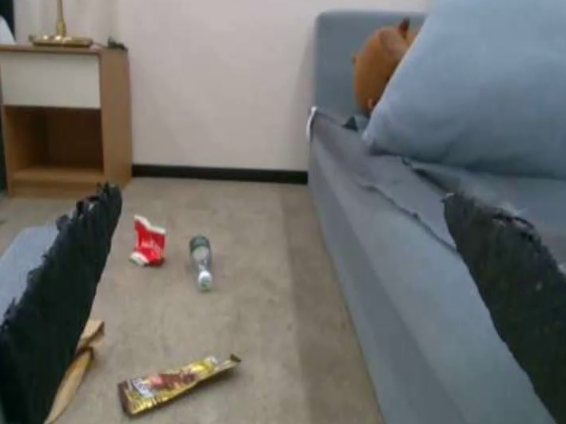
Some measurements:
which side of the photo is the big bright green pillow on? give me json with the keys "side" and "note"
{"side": "right", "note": "the big pillow is greyish blue, not bright green"}

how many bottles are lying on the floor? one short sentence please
there's one bottle on the floor.

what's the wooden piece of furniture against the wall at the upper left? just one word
nightstand

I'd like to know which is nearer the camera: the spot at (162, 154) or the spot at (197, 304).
The spot at (197, 304)

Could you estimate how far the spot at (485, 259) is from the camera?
10.6 centimeters

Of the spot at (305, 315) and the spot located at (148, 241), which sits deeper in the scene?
The spot located at (148, 241)

